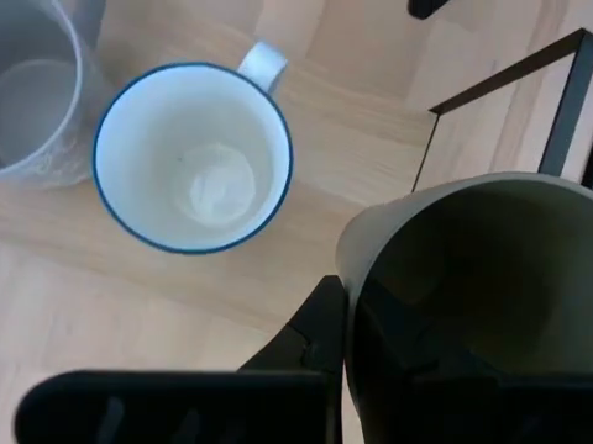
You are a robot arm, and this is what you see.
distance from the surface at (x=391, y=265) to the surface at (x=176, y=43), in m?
0.216 m.
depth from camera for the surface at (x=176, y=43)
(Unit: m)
0.281 m.
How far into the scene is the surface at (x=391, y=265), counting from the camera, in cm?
18.2 cm.
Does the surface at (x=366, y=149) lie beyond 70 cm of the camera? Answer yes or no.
No.
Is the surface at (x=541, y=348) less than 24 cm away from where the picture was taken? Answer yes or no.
Yes.
